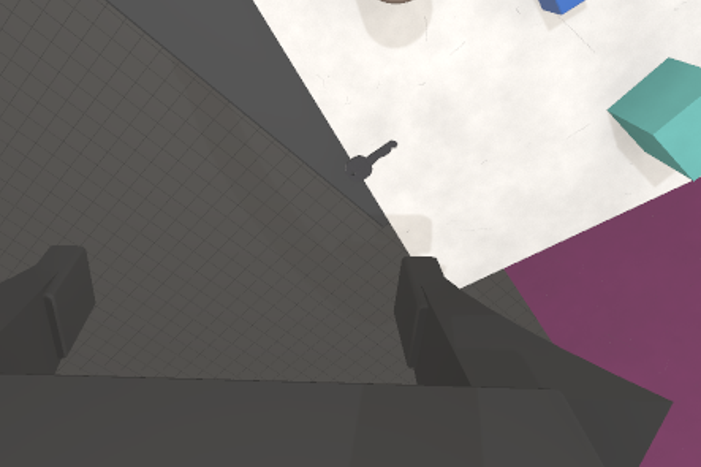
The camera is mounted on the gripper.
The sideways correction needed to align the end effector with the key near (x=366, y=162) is 7cm right.
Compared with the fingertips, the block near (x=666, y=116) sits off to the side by 26cm right.
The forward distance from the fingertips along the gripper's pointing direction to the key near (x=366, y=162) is 26cm.
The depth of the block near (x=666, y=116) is 34cm.
